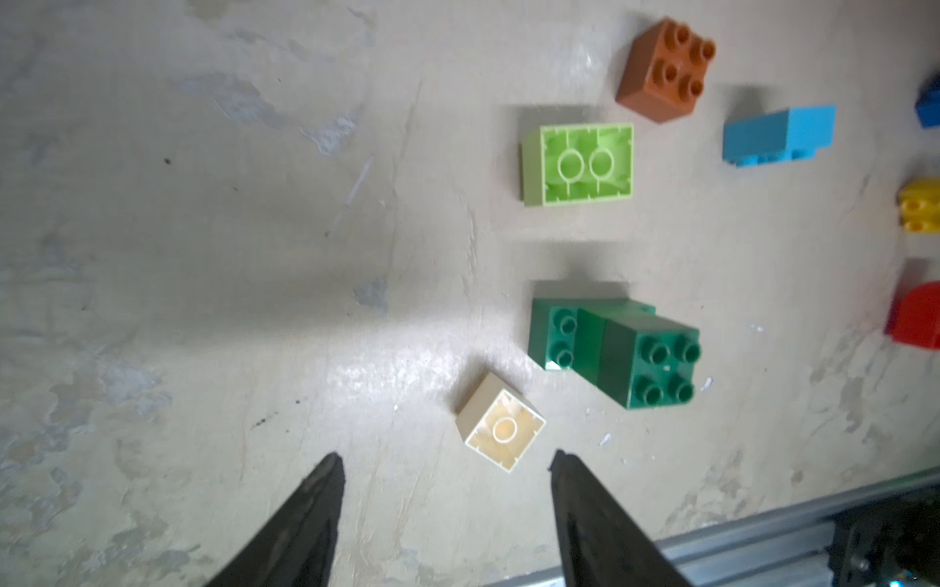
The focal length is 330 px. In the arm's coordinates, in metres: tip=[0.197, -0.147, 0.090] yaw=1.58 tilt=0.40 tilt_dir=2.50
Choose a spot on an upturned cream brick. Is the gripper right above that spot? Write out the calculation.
Upturned cream brick: at (500, 431)
Spot straight below the gripper: (419, 370)
Gap right in the picture ~ 0.043 m
Gap up in the picture ~ -0.034 m
Picture right, in the arm's axes = (cos(yaw), sin(yaw)) = (cos(1.58), sin(1.58)) = (-0.009, 1.000)
Picture up, in the arm's axes = (-sin(yaw), cos(yaw)) = (-1.000, -0.009)
Move = gap right * picture right + gap up * picture up = 0.043 * (-0.009, 1.000) + (-0.034) * (-1.000, -0.009) = (0.034, 0.043) m
Goal = tip + move = (0.197, -0.147) + (0.034, 0.043) = (0.231, -0.104) m
Distance to move = sqrt(0.034**2 + 0.043**2) = 0.055 m
Lined up (within 0.02 m)? 0.055 >= 0.02, so no
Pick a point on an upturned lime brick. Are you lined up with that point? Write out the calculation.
Upturned lime brick: at (579, 164)
Spot straight below the gripper: (419, 370)
Gap right in the picture ~ 0.070 m
Gap up in the picture ~ 0.092 m
Picture right, in the arm's axes = (cos(yaw), sin(yaw)) = (cos(1.58), sin(1.58)) = (-0.009, 1.000)
Picture up, in the arm's axes = (-sin(yaw), cos(yaw)) = (-1.000, -0.009)
Move = gap right * picture right + gap up * picture up = 0.070 * (-0.009, 1.000) + 0.092 * (-1.000, -0.009) = (-0.093, 0.069) m
Goal = tip + move = (0.197, -0.147) + (-0.093, 0.069) = (0.104, -0.078) m
Distance to move = sqrt((-0.093)**2 + 0.069**2) = 0.116 m
Lined up (within 0.02 m)? 0.116 >= 0.02, so no
